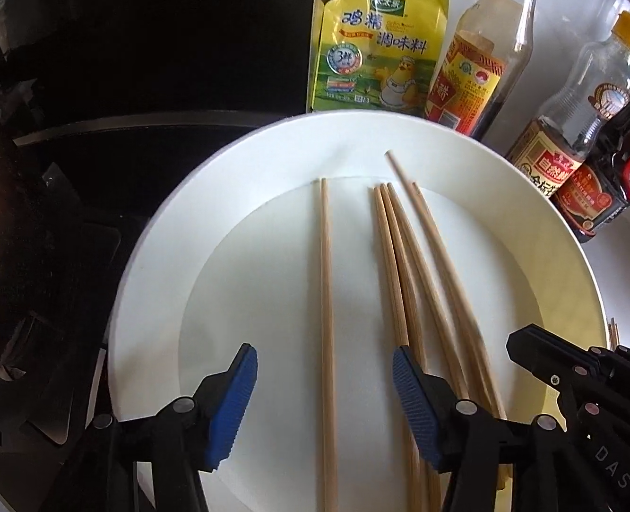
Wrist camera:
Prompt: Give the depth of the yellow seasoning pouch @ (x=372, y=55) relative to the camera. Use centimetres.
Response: 24.2 cm

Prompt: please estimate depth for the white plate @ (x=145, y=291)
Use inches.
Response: 4.8 in

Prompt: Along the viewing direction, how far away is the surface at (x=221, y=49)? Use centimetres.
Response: 21.0 cm

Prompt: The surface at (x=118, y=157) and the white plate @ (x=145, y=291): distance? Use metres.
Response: 0.234 m

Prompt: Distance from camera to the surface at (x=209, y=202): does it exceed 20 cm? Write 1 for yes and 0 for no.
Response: 0

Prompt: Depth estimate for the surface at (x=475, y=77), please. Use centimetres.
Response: 16.8 cm

